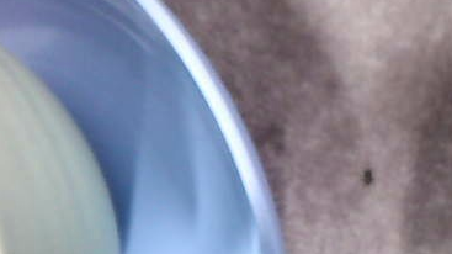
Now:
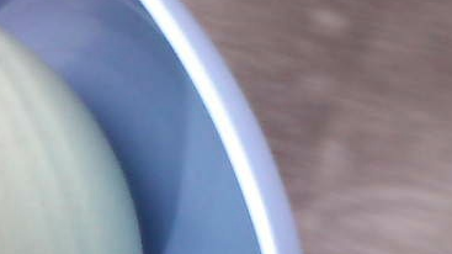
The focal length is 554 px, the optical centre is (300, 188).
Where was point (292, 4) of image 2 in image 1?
out of view
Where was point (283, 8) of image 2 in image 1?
out of view
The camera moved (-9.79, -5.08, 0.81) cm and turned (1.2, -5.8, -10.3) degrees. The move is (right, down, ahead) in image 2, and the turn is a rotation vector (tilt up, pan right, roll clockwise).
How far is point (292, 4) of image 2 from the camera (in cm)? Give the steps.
In image 1: out of view, so can't triangulate
Estimated depth ≈ 18.5 cm
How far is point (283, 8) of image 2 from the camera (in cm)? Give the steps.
In image 1: out of view, so can't triangulate
Estimated depth ≈ 18.7 cm
